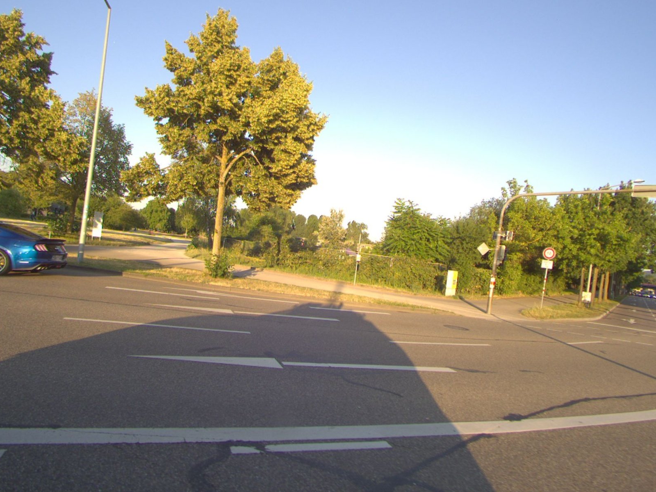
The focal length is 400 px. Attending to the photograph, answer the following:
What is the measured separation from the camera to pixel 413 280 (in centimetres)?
2654

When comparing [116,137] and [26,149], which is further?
[116,137]

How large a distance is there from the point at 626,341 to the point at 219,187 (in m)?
16.9

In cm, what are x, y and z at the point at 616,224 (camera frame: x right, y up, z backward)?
(1930, 135, -2759)

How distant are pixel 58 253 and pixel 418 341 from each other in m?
9.47

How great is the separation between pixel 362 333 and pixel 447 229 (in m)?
20.5

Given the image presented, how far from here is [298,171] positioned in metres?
15.6

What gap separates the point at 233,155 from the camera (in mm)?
17253

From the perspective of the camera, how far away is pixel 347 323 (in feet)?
34.2

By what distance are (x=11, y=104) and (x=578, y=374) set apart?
68.1 ft

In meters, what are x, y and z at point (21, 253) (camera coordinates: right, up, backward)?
(-7.81, -0.20, -10.13)

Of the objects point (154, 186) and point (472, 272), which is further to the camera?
point (472, 272)

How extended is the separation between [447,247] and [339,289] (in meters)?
11.6

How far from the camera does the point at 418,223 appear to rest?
28.3m

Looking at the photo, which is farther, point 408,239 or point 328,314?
point 408,239

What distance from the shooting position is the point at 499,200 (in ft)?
112

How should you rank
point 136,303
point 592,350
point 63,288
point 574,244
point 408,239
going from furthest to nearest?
point 574,244 > point 408,239 > point 592,350 > point 63,288 > point 136,303

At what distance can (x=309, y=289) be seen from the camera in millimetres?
17894

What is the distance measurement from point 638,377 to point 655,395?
1.57 m

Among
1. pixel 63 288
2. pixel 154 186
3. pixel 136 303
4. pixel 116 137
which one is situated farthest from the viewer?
pixel 116 137

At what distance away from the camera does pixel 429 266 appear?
91.1 feet

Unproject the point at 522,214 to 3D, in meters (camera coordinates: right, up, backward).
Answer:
(14.45, 2.24, -30.55)

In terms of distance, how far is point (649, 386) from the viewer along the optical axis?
25.0 feet
